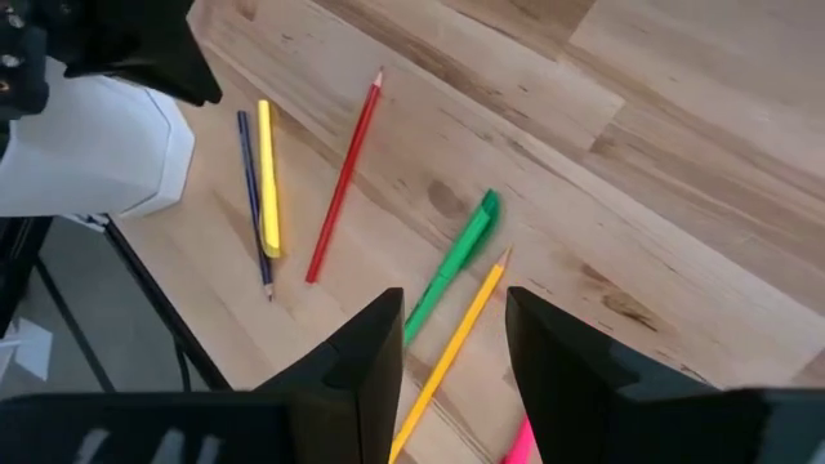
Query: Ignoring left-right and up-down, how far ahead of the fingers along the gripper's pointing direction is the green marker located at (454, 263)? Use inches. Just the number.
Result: 5.9
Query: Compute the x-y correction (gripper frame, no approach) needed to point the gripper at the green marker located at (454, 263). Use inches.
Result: right by 0.4, then down by 2.2
